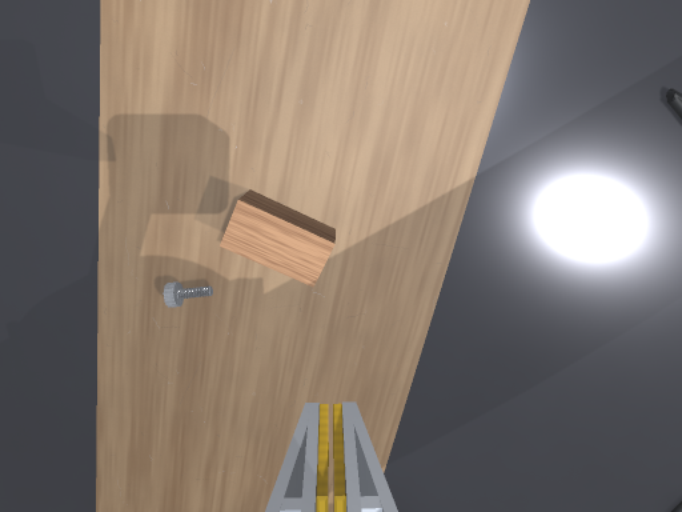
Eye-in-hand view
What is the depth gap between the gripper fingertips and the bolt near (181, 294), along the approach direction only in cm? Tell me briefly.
About 14.8 cm along the axis.
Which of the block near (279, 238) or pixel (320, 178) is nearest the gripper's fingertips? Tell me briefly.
I'd say the block near (279, 238).
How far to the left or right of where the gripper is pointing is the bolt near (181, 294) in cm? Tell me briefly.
About 8.5 cm left, I think.
